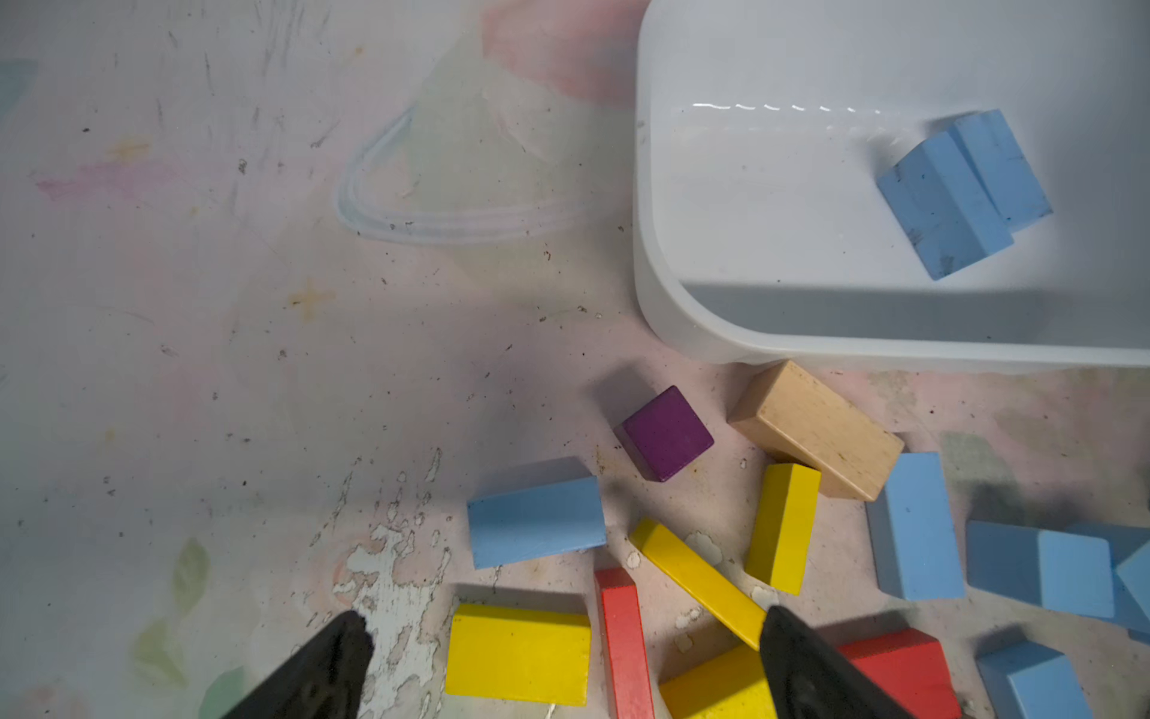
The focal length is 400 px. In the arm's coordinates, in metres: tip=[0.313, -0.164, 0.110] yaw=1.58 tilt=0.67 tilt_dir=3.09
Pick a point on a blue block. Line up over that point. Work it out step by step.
Blue block: pixel (908, 515)
Where the gripper would land: (553, 545)
Gap right in the picture ≈ 0.163 m
Gap up in the picture ≈ 0.010 m
Picture right, in the arm's axes = (cos(yaw), sin(yaw)) = (cos(1.58), sin(1.58)) = (-0.009, 1.000)
Picture up, in the arm's axes = (-sin(yaw), cos(yaw)) = (-1.000, -0.009)
Move = gap right × picture right + gap up × picture up = 0.163 × (-0.009, 1.000) + 0.010 × (-1.000, -0.009) = (-0.011, 0.163) m
Target = tip + move = (0.313, -0.164) + (-0.011, 0.163) = (0.302, -0.001) m
Distance to move = √((-0.011)² + 0.163²) = 0.163 m
Lined up before moving (within 0.02 m)? 0.163 ≥ 0.02, so no
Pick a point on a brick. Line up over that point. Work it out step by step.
Brick: pixel (784, 522)
Where the gripper would land: (553, 545)
Gap right in the picture ≈ 0.100 m
Gap up in the picture ≈ 0.009 m
Picture right, in the arm's axes = (cos(yaw), sin(yaw)) = (cos(1.58), sin(1.58)) = (-0.009, 1.000)
Picture up, in the arm's axes = (-sin(yaw), cos(yaw)) = (-1.000, -0.009)
Move = gap right × picture right + gap up × picture up = 0.100 × (-0.009, 1.000) + 0.009 × (-1.000, -0.009) = (-0.010, 0.100) m
Target = tip + move = (0.313, -0.164) + (-0.010, 0.100) = (0.303, -0.064) m
Distance to move = √((-0.010)² + 0.100²) = 0.100 m
Lined up before moving (within 0.02 m)? 0.100 ≥ 0.02, so no
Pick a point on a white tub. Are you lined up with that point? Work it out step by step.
White tub: pixel (788, 96)
Where the gripper would land: (553, 545)
Gap right in the picture ≈ 0.129 m
Gap up in the picture ≈ 0.219 m
Picture right, in the arm's axes = (cos(yaw), sin(yaw)) = (cos(1.58), sin(1.58)) = (-0.009, 1.000)
Picture up, in the arm's axes = (-sin(yaw), cos(yaw)) = (-1.000, -0.009)
Move = gap right × picture right + gap up × picture up = 0.129 × (-0.009, 1.000) + 0.219 × (-1.000, -0.009) = (-0.220, 0.127) m
Target = tip + move = (0.313, -0.164) + (-0.220, 0.127) = (0.093, -0.037) m
Distance to move = √((-0.220)² + 0.127²) = 0.254 m
Lined up (within 0.02 m)? 0.254 ≥ 0.02, so no
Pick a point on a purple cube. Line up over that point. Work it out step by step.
Purple cube: pixel (665, 435)
Where the gripper would land: (553, 545)
Gap right in the picture ≈ 0.047 m
Gap up in the picture ≈ 0.044 m
Picture right, in the arm's axes = (cos(yaw), sin(yaw)) = (cos(1.58), sin(1.58)) = (-0.009, 1.000)
Picture up, in the arm's axes = (-sin(yaw), cos(yaw)) = (-1.000, -0.009)
Move = gap right × picture right + gap up × picture up = 0.047 × (-0.009, 1.000) + 0.044 × (-1.000, -0.009) = (-0.044, 0.047) m
Target = tip + move = (0.313, -0.164) + (-0.044, 0.047) = (0.269, -0.117) m
Distance to move = √((-0.044)² + 0.047²) = 0.064 m
Lined up before moving (within 0.02 m)? 0.064 ≥ 0.02, so no
